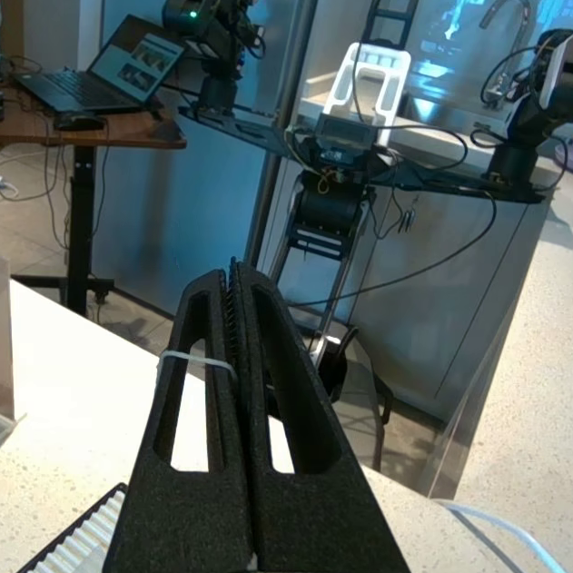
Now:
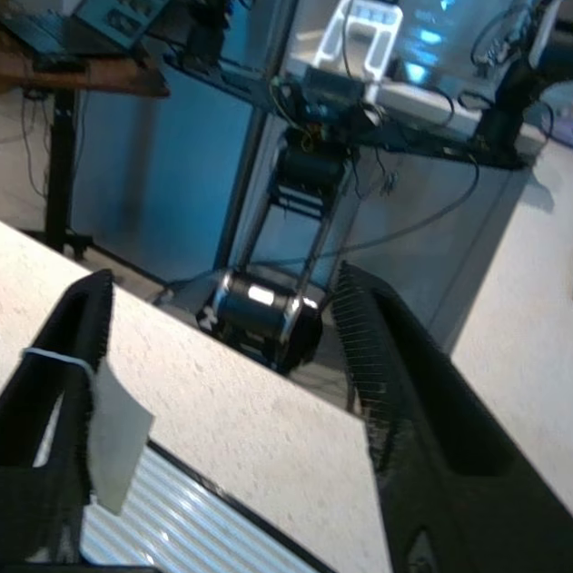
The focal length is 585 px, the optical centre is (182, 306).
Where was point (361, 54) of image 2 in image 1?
[372, 96]
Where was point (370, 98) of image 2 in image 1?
[383, 142]
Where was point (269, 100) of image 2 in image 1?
[283, 146]
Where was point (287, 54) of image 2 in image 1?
[298, 98]
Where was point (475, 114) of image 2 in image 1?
[488, 150]
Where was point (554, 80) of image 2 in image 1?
[566, 120]
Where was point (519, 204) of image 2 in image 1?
[540, 241]
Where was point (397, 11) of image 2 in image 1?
[404, 55]
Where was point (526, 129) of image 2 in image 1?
[541, 161]
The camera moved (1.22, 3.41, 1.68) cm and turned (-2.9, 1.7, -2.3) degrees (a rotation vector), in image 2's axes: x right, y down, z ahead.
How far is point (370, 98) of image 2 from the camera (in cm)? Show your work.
Match in image 1: (383, 142)
Lens distortion: small
Corrected for the turn = (383, 142) rotated by (2.9, -1.7, 2.3) degrees = (374, 119)
Shift in y = 119 - 98 = 21 px
Pixels from centre = 119 - 306 = -187 px
Depth = (focal length × move down - pixels from centre × move ahead) / shift = (585 × 3.41 - (-187) × 1.68) / 21 = (1994.85 - (-314.16)) / 21 = 2309.01 / 21 = 110.0 cm
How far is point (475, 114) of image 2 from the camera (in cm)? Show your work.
Match in image 1: (488, 150)
Lens distortion: small
Corrected for the turn = (488, 150) rotated by (2.9, -1.7, 2.3) degrees = (477, 133)
Shift in y = 133 - 114 = 19 px
Pixels from centre = 133 - 306 = -173 px
Depth = (focal length × move down - pixels from centre × move ahead) / shift = (585 × 3.41 - (-173) × 1.68) / 19 = (1994.85 - (-290.64)) / 19 = 2285.49 / 19 = 120.3 cm
